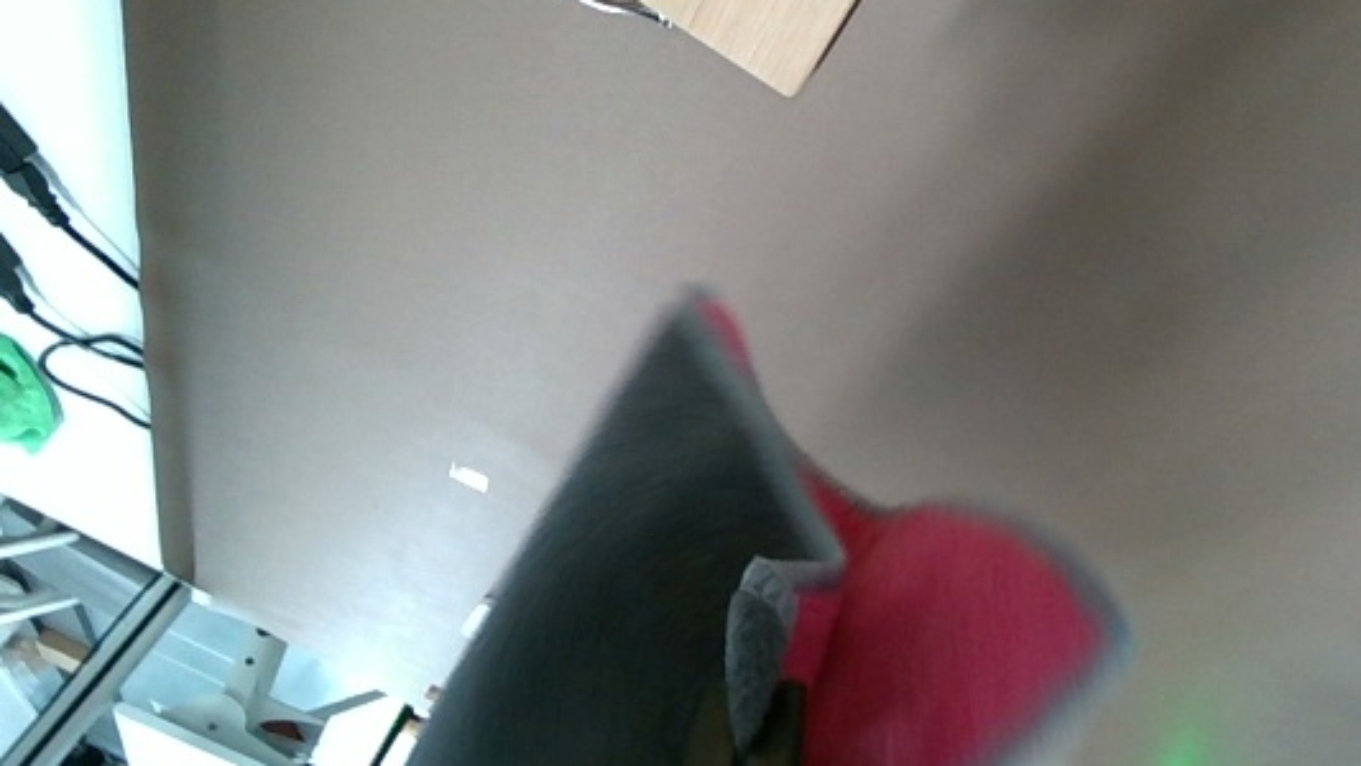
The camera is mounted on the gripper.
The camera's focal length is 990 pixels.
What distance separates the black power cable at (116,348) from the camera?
around 838 mm
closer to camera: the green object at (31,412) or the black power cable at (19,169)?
the black power cable
